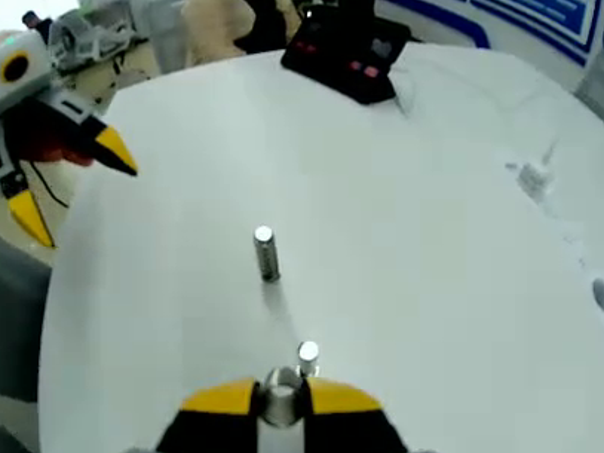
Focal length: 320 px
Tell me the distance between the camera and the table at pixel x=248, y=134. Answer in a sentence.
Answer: That's 40.0 cm.
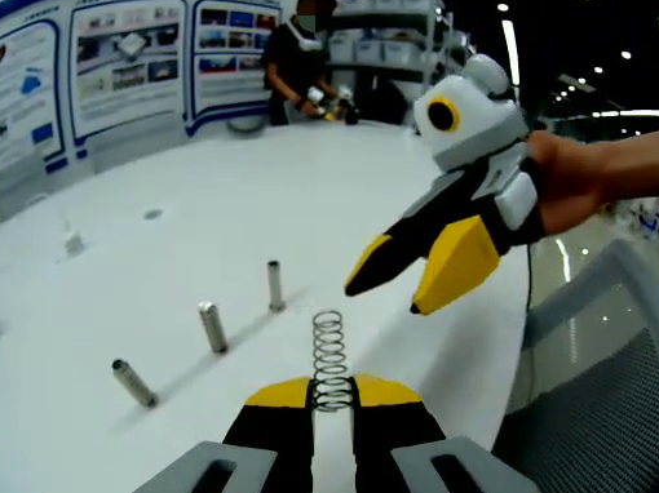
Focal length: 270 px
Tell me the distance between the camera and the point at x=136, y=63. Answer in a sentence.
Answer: That's 127.7 cm.
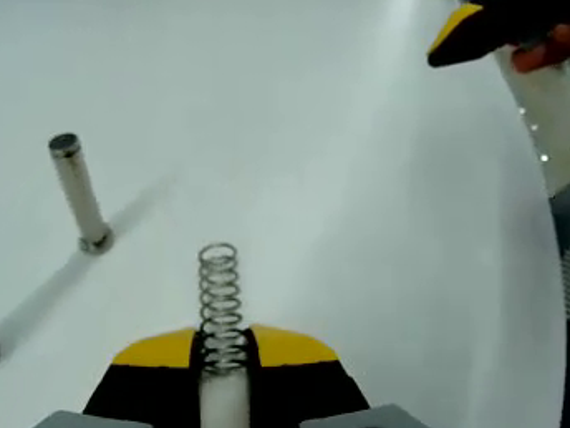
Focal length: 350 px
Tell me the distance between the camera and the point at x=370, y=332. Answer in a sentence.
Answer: That's 13.9 cm.
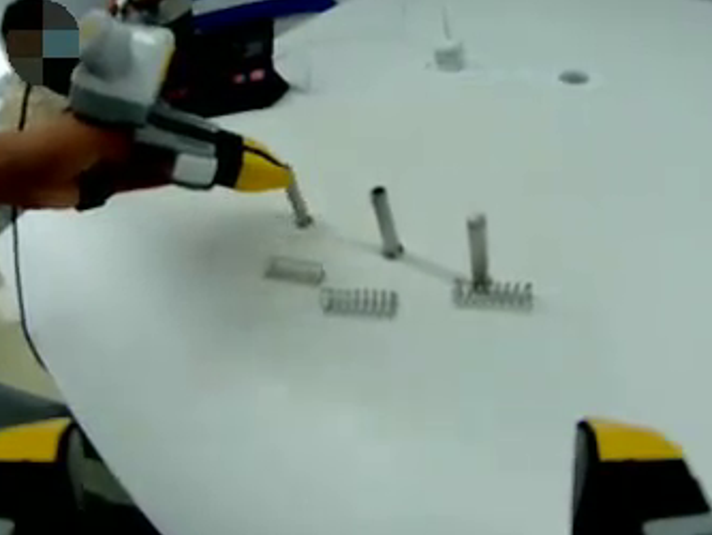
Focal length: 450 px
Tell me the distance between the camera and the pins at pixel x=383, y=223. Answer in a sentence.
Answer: That's 31.3 cm.
